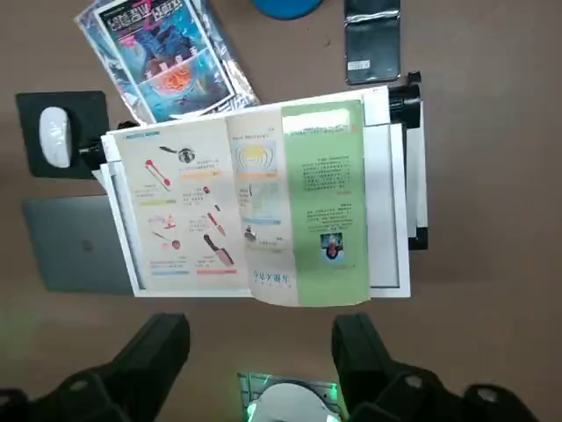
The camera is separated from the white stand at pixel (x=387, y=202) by 41.8 centimetres.
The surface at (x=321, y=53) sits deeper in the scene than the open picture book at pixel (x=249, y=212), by 7.6 centimetres.
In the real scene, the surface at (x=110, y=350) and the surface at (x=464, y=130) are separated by 82.6 centimetres, point to point.
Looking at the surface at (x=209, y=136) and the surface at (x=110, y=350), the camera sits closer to the surface at (x=209, y=136).
